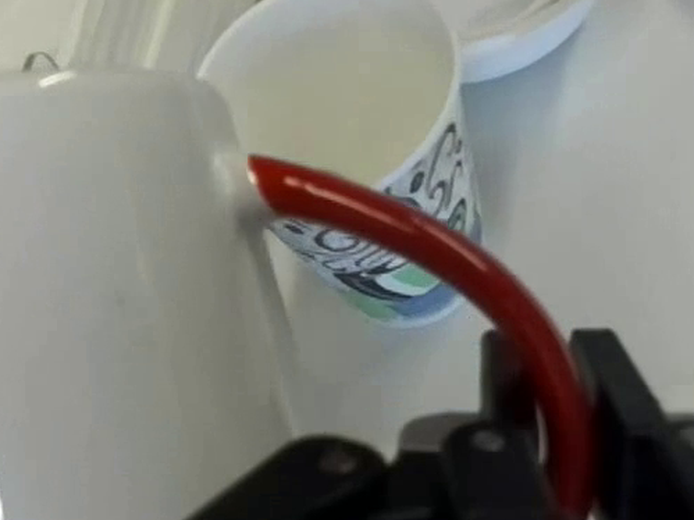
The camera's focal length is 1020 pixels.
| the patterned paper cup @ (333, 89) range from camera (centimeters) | 34.3 |
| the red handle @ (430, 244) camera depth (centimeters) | 15.1 |
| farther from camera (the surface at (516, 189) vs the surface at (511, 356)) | surface at (516, 189) |
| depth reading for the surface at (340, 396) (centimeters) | 39.3 |
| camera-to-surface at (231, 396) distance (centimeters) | 14.7 |
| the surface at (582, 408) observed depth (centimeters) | 14.8 |
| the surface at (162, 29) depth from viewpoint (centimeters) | 37.9 |
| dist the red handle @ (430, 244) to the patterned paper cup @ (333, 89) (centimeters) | 20.0 |
